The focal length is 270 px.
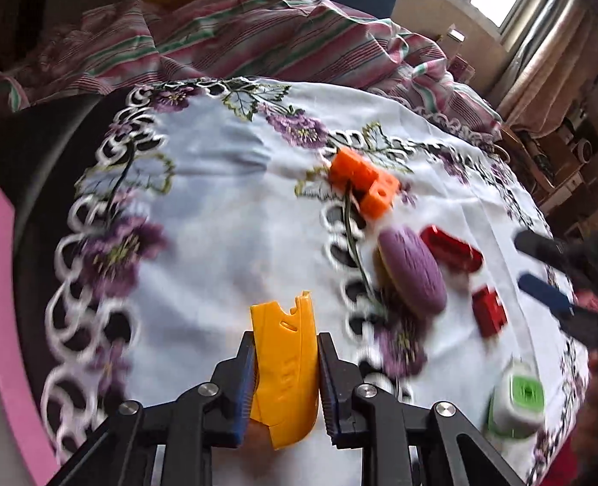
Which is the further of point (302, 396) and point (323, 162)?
point (323, 162)

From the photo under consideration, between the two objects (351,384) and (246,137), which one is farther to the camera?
(246,137)

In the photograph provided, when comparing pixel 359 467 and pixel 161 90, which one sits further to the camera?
pixel 161 90

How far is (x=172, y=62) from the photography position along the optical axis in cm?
34.6

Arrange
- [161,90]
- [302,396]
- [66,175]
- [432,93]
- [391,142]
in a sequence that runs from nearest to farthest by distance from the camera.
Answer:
[302,396]
[66,175]
[161,90]
[391,142]
[432,93]

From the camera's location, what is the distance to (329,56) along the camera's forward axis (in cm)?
37.6

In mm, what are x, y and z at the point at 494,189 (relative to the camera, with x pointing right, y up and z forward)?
(331, 100, 354)

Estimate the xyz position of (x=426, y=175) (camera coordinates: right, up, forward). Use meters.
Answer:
(0.150, 0.082, 0.279)

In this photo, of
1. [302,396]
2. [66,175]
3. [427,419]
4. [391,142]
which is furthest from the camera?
[391,142]

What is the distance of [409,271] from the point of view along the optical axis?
16.8 cm

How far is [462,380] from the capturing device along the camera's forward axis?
15.5cm

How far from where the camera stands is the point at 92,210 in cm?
13.7

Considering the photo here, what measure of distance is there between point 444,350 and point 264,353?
5.71 inches

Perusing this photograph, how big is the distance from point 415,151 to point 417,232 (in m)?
0.14

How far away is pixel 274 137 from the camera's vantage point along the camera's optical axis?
22.8cm

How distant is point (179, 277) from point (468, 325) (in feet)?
0.74

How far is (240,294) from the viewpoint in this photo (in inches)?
5.59

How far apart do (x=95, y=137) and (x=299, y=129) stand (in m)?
0.20

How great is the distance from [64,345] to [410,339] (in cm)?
21.3

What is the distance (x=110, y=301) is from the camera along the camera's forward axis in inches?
4.46

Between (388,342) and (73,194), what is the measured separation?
244 millimetres

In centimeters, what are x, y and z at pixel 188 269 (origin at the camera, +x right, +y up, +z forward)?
(-6.2, -1.4, 14.0)

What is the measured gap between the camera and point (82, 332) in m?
0.10
